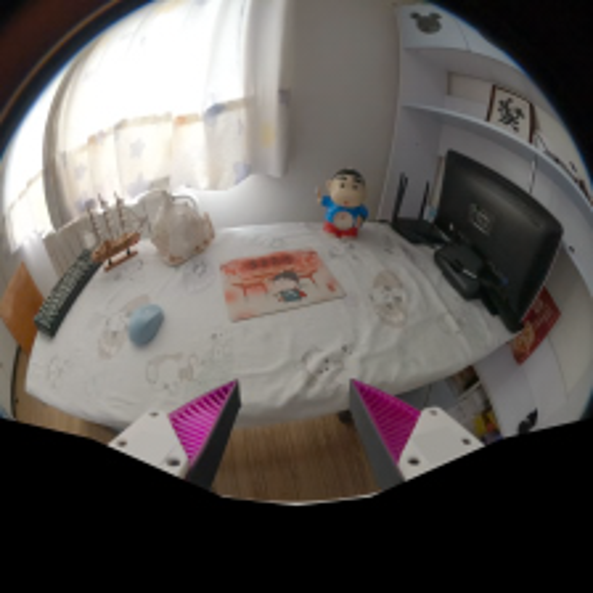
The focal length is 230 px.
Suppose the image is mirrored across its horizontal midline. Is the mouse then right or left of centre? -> left
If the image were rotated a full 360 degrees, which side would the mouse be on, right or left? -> left
